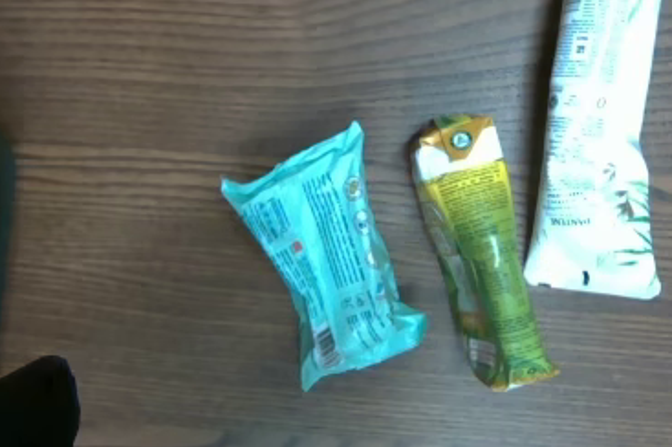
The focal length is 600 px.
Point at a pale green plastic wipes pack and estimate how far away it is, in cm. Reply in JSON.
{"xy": [304, 207], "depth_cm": 31.6}
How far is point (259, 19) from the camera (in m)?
0.349
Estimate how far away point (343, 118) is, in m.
0.348
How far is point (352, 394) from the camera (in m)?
0.347
